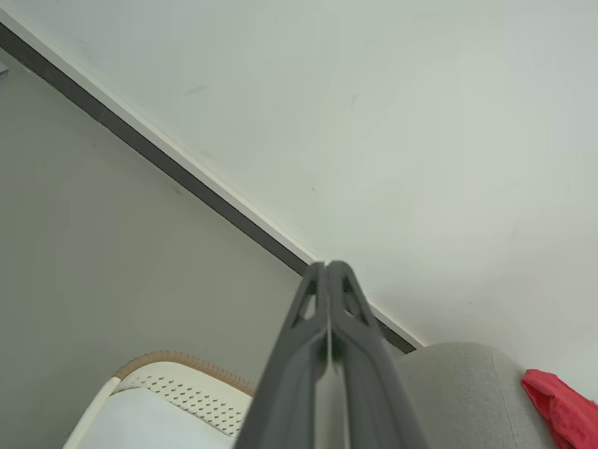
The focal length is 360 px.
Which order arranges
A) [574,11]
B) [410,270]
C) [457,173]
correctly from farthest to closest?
1. [410,270]
2. [457,173]
3. [574,11]

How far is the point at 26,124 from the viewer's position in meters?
0.600

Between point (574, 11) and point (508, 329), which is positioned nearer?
point (574, 11)

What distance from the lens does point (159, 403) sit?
1.435 ft

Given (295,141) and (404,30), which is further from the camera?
(295,141)

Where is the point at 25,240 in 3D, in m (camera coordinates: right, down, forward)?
(-0.380, 0.022, 0.501)

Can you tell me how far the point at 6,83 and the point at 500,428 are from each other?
96.8 cm

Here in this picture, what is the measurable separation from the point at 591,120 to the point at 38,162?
0.903m

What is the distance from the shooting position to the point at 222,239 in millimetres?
760

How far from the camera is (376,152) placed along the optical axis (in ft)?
2.152

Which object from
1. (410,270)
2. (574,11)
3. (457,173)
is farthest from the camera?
(410,270)

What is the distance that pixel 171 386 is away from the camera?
0.428 m

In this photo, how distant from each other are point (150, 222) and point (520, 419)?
0.698 meters

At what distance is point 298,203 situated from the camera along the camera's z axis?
748 millimetres

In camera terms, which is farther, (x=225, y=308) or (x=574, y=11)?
(x=225, y=308)

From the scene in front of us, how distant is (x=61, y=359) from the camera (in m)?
0.451

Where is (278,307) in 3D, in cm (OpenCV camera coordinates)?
(-4.3, 18.0, 76.2)

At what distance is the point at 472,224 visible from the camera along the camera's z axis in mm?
710

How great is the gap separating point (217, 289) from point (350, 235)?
0.304 m

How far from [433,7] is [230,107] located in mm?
363

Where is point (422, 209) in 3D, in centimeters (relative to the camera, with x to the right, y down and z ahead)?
(25.3, -3.0, 71.0)

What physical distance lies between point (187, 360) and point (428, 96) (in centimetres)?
53.4

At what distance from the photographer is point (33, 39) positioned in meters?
0.621
